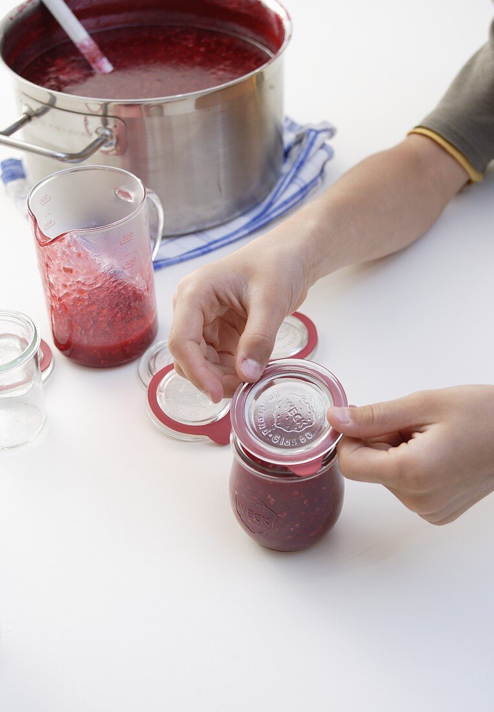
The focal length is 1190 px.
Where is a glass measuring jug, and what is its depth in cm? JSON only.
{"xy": [98, 261], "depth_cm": 77.5}
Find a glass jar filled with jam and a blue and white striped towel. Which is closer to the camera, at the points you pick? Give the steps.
Glass jar filled with jam: at (287, 456), depth ≈ 64.9 cm
Blue and white striped towel: at (274, 205), depth ≈ 94.8 cm
Comparison: 64.9 < 94.8
Closer to the camera: glass jar filled with jam
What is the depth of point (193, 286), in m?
0.722
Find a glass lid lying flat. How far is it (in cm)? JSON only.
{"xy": [186, 408], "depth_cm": 78.1}
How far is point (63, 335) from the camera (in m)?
0.804
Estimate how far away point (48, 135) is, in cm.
88.6
